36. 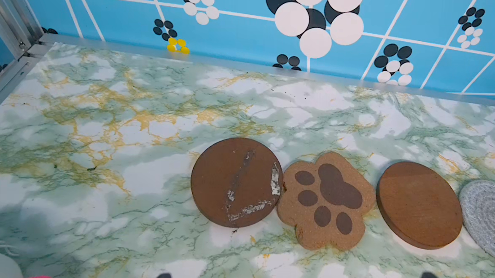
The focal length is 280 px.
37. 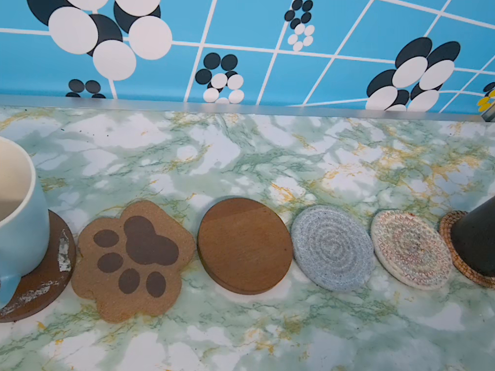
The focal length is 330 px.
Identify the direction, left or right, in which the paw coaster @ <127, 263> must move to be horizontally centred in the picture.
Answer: right
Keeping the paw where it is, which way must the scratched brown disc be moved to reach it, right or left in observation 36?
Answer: right
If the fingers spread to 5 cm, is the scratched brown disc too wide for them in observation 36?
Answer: Yes
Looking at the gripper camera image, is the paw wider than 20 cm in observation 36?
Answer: No
